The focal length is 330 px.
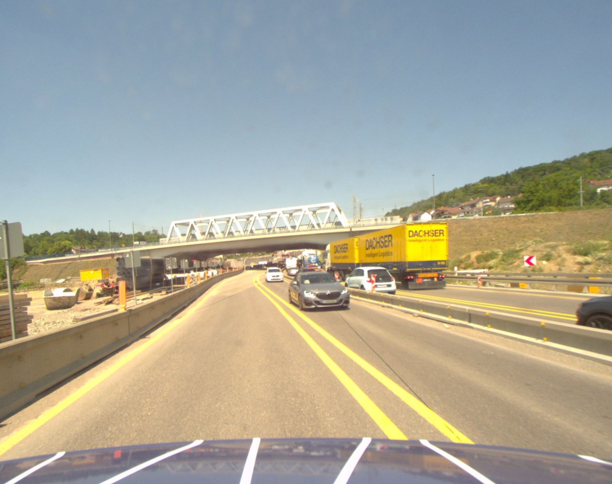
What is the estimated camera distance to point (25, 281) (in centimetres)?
6442

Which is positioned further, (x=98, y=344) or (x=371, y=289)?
(x=371, y=289)

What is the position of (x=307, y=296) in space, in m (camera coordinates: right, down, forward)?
(-0.01, 2.13, 12.73)

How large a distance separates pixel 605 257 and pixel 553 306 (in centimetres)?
2413

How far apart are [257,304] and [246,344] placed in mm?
8397

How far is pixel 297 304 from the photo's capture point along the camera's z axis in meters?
12.9

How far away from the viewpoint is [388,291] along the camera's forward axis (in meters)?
16.1

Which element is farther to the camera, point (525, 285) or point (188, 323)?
point (525, 285)

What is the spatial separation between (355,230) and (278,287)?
4081 cm

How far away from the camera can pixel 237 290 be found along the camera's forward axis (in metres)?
24.8

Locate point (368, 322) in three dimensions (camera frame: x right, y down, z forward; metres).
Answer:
(1.77, 2.40, 9.79)

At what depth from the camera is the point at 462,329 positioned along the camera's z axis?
8.31 meters

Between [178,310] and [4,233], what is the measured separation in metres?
9.29

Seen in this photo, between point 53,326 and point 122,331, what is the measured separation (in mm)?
9128

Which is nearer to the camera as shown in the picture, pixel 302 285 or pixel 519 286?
pixel 302 285

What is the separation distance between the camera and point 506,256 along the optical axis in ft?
117

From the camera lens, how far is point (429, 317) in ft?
32.2

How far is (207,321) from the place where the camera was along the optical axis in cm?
1093

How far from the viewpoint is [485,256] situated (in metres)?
37.6

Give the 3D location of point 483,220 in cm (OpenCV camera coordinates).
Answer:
(2708, -293, 5659)

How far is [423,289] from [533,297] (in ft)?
17.0

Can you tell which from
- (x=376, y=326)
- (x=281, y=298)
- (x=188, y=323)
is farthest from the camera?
(x=281, y=298)

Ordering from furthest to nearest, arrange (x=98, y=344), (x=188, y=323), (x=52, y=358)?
(x=188, y=323), (x=98, y=344), (x=52, y=358)
